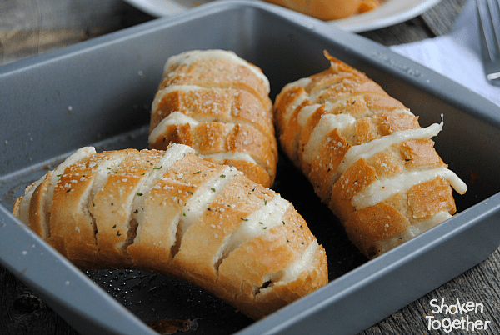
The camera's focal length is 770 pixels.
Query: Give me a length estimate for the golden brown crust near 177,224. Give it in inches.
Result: Estimated 5 inches.
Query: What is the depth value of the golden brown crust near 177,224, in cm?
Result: 33 centimeters or so.
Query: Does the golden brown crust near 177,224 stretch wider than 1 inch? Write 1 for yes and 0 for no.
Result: 1
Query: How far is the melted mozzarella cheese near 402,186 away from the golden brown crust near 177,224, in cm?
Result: Around 11 centimeters.
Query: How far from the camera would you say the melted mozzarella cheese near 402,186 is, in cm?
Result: Around 36 centimeters.
